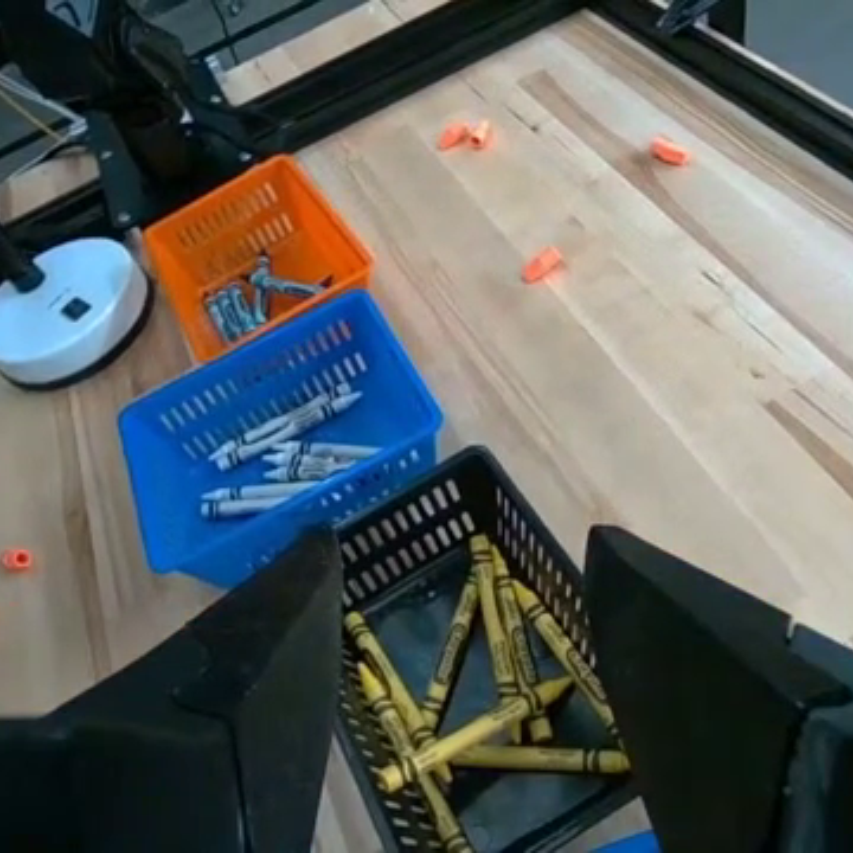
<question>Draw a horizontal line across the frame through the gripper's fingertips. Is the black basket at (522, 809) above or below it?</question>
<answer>below</answer>
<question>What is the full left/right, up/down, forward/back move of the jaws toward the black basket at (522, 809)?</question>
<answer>right 4 centimeters, down 20 centimeters, forward 14 centimeters</answer>
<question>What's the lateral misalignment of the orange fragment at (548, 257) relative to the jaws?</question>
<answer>right 8 centimeters</answer>
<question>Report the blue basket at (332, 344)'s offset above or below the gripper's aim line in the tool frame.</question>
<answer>down 5 centimeters</answer>
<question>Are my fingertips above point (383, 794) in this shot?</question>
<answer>yes</answer>
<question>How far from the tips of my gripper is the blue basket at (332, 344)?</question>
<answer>~34 centimeters</answer>
